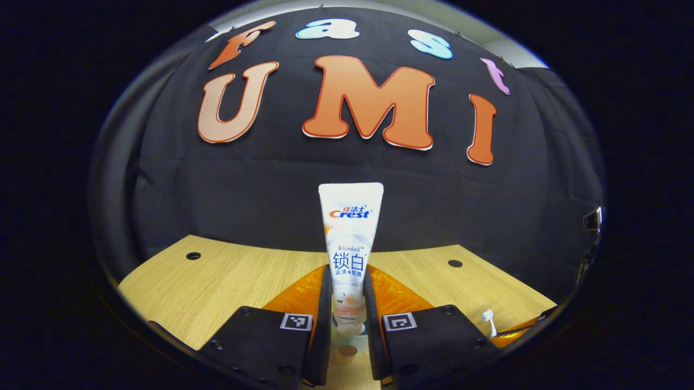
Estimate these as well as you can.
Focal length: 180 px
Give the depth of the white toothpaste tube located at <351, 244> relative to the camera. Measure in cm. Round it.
Approx. 11 centimeters

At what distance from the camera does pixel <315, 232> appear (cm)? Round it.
Approx. 53 centimeters

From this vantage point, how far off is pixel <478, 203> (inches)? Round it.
Approx. 21 inches

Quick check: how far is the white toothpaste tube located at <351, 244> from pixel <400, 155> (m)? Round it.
Approx. 0.43 meters

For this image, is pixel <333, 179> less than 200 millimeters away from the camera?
No

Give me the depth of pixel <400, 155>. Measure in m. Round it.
Approx. 0.47 meters

